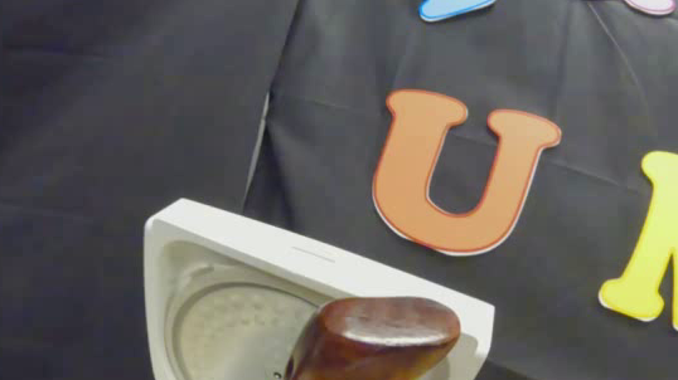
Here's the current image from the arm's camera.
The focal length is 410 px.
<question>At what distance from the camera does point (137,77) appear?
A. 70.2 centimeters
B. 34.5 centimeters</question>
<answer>A</answer>
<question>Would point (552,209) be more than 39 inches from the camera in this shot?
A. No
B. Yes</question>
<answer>A</answer>
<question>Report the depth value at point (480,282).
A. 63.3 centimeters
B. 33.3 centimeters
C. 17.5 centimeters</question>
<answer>A</answer>
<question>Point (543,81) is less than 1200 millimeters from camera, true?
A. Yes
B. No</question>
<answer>A</answer>
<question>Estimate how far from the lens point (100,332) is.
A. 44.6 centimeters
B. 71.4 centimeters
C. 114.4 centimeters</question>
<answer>B</answer>
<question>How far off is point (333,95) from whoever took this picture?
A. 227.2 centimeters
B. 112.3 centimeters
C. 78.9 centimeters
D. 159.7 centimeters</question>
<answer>C</answer>
